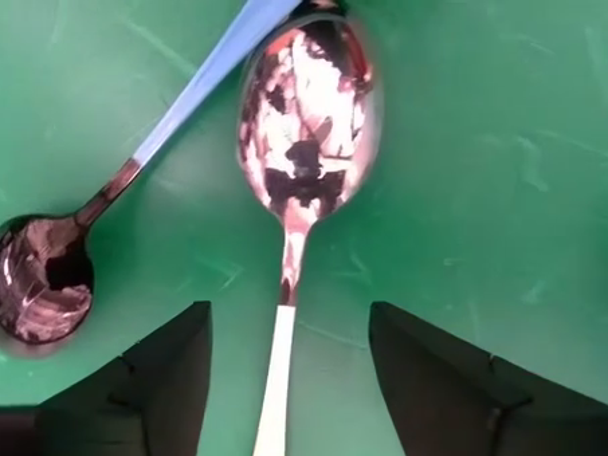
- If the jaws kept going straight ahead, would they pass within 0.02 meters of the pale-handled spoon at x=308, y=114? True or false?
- False.
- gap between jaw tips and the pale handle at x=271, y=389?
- Around 2.4 centimeters.
